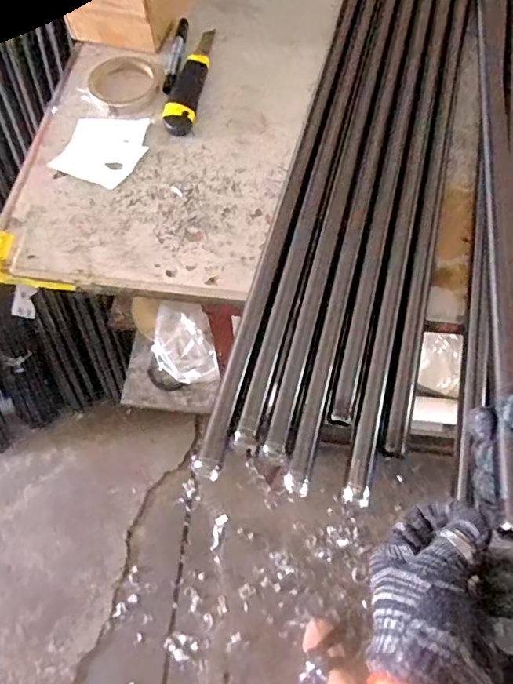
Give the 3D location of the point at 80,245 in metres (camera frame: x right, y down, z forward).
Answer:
(-0.194, -0.107, 0.547)

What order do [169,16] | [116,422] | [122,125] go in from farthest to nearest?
[116,422]
[169,16]
[122,125]

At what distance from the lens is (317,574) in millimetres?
1160

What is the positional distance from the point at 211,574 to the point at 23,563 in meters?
0.461

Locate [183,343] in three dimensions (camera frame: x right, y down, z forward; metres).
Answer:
(-0.160, 0.003, 1.081)

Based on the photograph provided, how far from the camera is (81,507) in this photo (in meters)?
1.241

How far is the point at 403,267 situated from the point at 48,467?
1.095 m

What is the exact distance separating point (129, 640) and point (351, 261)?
104.3 cm

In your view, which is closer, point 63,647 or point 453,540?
point 453,540

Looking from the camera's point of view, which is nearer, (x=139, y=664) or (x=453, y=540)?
(x=453, y=540)

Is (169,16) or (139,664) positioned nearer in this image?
(169,16)

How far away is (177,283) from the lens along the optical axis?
1.729ft

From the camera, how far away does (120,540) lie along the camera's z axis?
1.209 m

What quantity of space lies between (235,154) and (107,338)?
0.725 metres

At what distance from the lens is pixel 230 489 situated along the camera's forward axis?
124.4 centimetres

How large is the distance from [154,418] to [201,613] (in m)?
0.468

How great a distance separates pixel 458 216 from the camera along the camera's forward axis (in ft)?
1.831

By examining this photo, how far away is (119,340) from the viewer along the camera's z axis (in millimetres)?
1221

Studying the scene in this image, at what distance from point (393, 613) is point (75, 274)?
17.06 inches

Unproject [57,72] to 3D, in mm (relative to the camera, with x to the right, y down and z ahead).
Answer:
(-258, -349, 643)

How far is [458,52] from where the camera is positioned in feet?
2.162

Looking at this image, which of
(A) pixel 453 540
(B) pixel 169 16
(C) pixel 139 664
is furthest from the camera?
(C) pixel 139 664

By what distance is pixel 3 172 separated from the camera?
0.672 m
